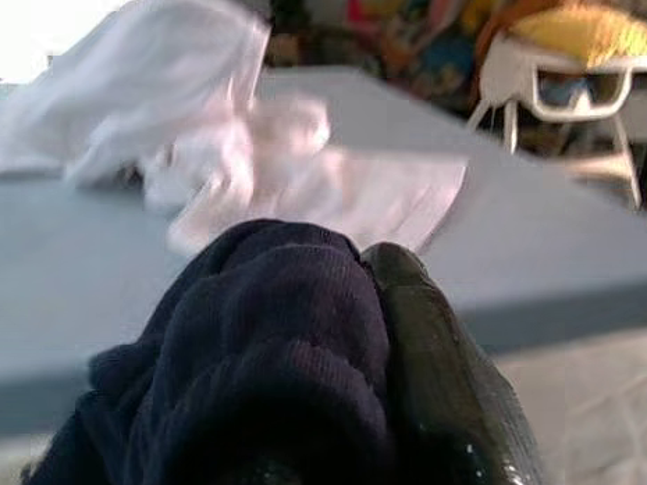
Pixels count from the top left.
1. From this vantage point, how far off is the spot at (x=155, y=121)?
Approximately 15.6 in.
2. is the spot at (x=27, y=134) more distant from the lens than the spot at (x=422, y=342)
Yep.
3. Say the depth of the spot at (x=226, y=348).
Close to 2.6 in.
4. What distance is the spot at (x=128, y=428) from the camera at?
Somewhere near 3.7 in.
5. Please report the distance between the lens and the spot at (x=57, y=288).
The spot at (x=57, y=288) sits about 11.6 in away.
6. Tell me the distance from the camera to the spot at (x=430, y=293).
About 3.0 in from the camera.
